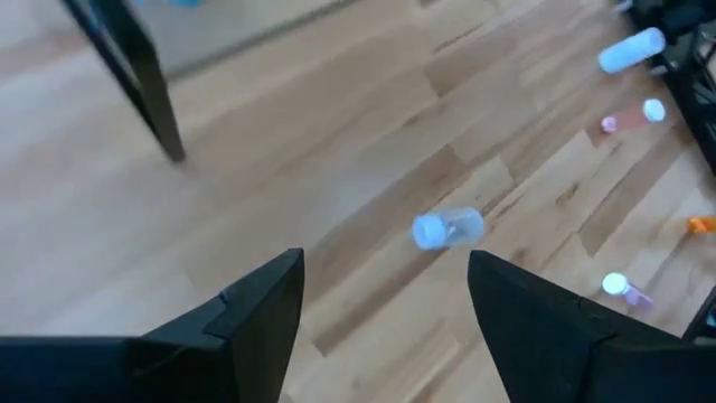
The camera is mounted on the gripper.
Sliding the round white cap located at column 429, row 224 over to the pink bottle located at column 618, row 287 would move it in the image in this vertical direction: down.
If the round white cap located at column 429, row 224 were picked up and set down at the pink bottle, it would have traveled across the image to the right.
